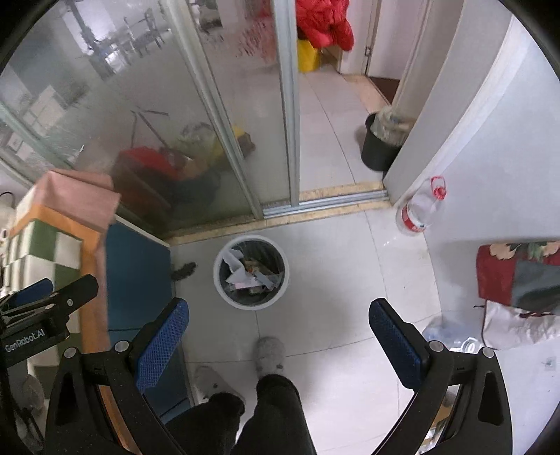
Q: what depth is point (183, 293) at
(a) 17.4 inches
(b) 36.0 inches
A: b
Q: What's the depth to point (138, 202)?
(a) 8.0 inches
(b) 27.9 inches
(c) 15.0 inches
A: b
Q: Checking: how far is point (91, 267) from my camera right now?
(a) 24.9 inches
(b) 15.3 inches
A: b
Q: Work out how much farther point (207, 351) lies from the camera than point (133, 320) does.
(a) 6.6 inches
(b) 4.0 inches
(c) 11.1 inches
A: c
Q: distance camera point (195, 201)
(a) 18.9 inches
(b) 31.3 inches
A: b
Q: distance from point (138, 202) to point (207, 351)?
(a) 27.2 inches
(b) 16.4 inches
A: a
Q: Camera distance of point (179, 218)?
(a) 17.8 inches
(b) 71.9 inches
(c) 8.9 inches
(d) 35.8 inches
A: d
